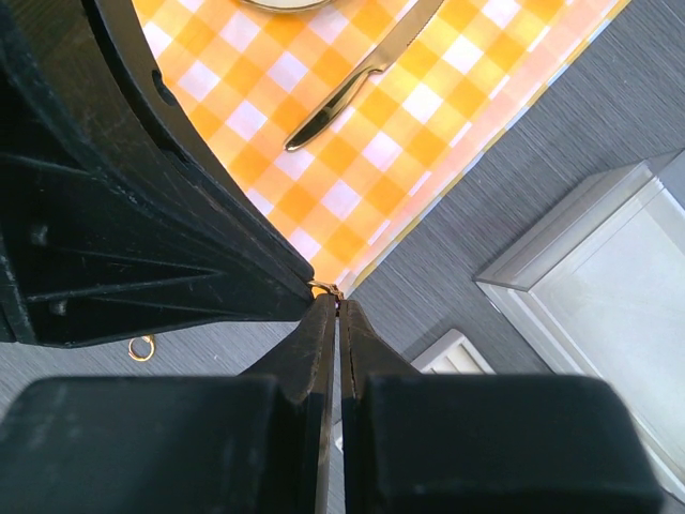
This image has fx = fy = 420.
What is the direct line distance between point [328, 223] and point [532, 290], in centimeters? 16.3 cm
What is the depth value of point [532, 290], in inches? 9.9 in
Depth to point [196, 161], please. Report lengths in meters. 0.106 m
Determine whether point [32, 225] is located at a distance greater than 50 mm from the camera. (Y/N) Y
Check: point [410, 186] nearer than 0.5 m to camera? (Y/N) Y
